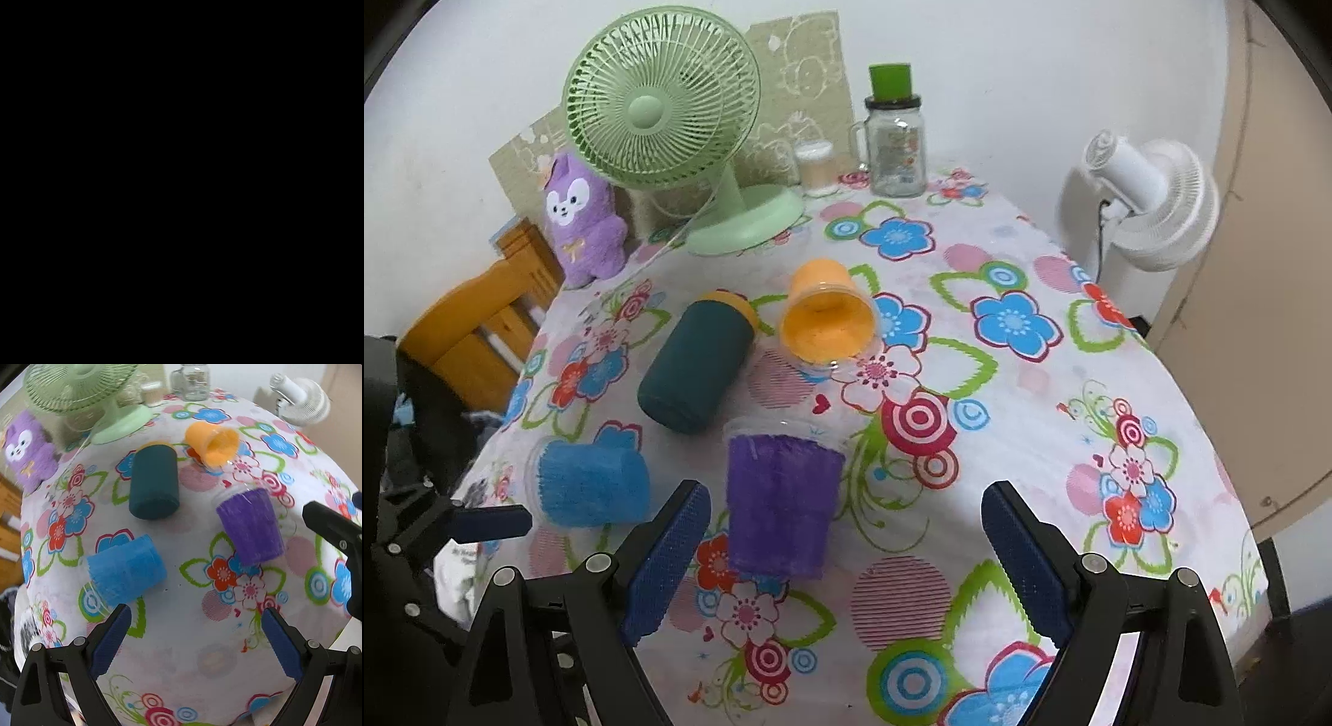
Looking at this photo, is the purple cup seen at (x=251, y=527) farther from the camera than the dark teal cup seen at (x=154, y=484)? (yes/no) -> No.
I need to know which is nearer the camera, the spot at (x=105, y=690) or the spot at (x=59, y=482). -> spot at (x=105, y=690)
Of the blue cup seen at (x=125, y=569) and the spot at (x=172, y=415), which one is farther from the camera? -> spot at (x=172, y=415)
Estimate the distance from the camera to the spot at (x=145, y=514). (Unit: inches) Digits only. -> 8.3
